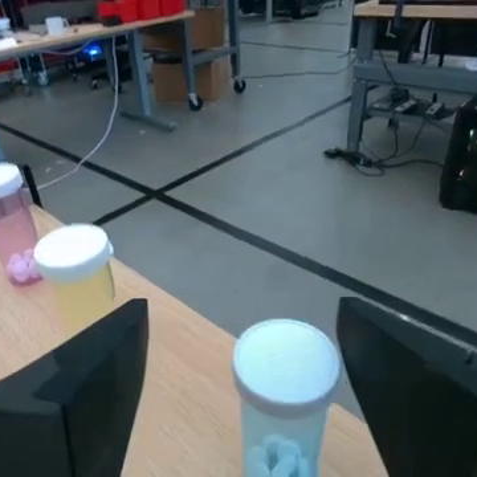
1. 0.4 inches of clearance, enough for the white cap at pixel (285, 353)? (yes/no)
no
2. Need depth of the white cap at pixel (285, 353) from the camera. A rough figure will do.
0.10 metres
